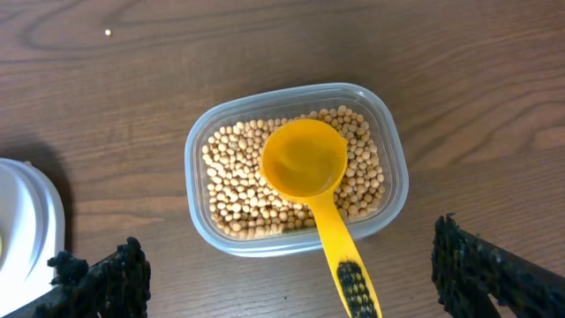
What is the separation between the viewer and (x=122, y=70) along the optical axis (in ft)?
1.061

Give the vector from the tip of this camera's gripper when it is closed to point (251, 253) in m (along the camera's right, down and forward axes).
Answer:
(-0.020, 0.033, 0.108)

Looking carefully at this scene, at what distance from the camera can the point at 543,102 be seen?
11.32 inches

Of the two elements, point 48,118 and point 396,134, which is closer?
point 396,134

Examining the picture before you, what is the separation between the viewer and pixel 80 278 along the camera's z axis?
73 millimetres

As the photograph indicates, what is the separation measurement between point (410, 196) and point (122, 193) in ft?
0.936

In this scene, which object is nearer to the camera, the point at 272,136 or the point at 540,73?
the point at 272,136

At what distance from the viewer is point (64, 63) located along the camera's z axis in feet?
1.085

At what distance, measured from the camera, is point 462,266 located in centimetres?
7.4

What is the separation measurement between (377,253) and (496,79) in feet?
0.722

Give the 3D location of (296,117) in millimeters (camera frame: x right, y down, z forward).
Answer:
(14, -34, 242)

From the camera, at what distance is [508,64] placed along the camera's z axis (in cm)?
30.0

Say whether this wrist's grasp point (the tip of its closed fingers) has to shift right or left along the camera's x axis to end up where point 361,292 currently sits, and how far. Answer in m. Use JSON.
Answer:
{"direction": "right", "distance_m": 0.051}

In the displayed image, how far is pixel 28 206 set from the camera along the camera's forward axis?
0.253 meters

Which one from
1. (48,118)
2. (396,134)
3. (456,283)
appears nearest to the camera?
(456,283)

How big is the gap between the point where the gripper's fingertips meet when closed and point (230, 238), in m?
0.118

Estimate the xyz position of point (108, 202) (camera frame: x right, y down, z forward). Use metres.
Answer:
(-0.173, 0.046, 0.287)

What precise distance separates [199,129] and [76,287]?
16.3cm

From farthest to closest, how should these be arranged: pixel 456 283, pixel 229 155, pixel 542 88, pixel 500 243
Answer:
pixel 542 88
pixel 500 243
pixel 229 155
pixel 456 283

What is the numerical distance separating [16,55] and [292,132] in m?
0.356

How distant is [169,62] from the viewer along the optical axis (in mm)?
323

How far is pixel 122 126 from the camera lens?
30.7 cm

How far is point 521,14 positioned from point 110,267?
1.422 ft

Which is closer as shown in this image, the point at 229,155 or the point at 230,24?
the point at 229,155

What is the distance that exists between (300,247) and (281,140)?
83 millimetres

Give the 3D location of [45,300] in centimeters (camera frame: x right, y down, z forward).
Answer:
(-5.3, 3.2, 6.4)

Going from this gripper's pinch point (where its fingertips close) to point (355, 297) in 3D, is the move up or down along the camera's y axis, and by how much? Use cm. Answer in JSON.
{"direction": "down", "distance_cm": 5.2}
